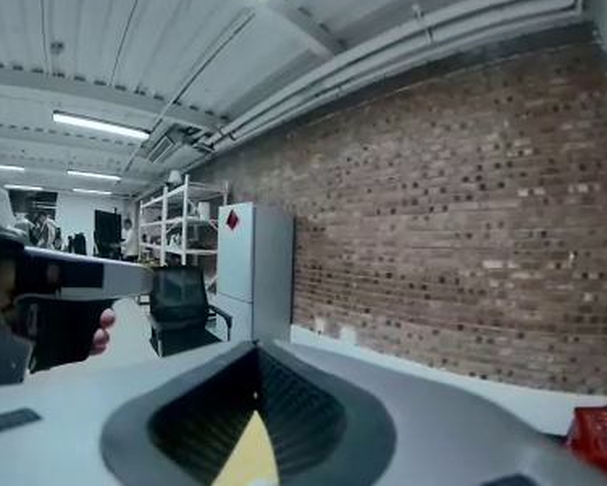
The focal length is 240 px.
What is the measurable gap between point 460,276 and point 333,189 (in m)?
1.150

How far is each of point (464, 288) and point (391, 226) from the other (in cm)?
62.0

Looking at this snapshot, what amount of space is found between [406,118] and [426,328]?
143.8 centimetres

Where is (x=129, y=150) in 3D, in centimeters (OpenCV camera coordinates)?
(-295.9, -157.6, 333.1)

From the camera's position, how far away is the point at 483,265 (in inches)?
52.71

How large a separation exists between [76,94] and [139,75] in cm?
71.5

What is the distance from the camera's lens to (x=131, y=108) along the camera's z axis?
1.973m

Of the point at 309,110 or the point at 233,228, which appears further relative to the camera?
the point at 309,110

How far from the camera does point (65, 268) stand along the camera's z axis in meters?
0.116

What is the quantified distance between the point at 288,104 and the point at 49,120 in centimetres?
338.8

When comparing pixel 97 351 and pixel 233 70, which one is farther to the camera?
pixel 233 70

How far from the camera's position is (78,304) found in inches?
4.83

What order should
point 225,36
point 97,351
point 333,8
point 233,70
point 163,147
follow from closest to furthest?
point 97,351 → point 333,8 → point 225,36 → point 233,70 → point 163,147

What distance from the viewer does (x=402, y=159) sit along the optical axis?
1645 mm

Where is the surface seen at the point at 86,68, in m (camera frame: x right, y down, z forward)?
(-2.004, -1.657, 1.389)

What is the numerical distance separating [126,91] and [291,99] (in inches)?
71.97

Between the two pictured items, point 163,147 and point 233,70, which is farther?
point 163,147

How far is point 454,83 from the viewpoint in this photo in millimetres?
1350

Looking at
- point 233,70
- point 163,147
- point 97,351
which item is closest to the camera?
point 97,351

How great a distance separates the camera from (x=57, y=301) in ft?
0.358

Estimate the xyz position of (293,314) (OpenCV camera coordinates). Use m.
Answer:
(-0.091, 0.688, 2.332)

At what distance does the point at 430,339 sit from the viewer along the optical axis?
5.025 feet

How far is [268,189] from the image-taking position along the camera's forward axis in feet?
8.449
